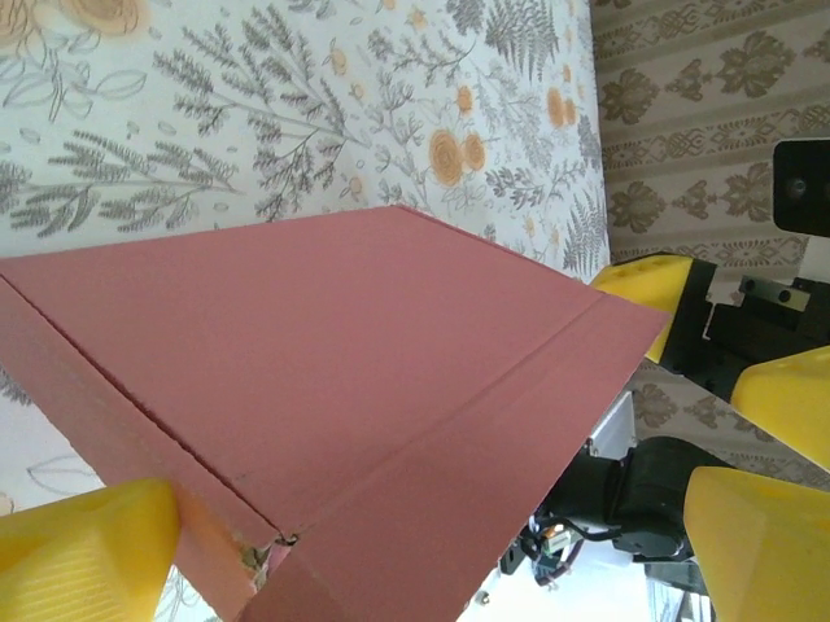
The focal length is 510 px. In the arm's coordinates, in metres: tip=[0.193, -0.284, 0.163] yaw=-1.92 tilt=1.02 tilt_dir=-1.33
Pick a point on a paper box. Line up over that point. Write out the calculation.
Paper box: at (372, 385)
Spot straight below the gripper: (421, 494)
Error right in the picture ≈ 0.017 m (measured parallel to the ground, though from here the point appears left of the landing spot)
Error up in the picture ≈ 0.018 m
Picture right, in the arm's axes = (cos(yaw), sin(yaw)) = (cos(-1.92), sin(-1.92)) = (-0.342, -0.940)
Picture up, in the arm's axes = (-sin(yaw), cos(yaw)) = (0.940, -0.342)
Move = error right × picture right + error up × picture up = 0.017 × (-0.342, -0.940) + 0.018 × (0.940, -0.342) = (0.011, -0.022) m
New position = tip + move = (0.193, -0.284) + (0.011, -0.022) = (0.204, -0.306) m
Length of the move = √(0.011² + (-0.022)²) = 0.025 m
Lined up before the move (within 0.02 m)? 0.025 ≥ 0.02, so no
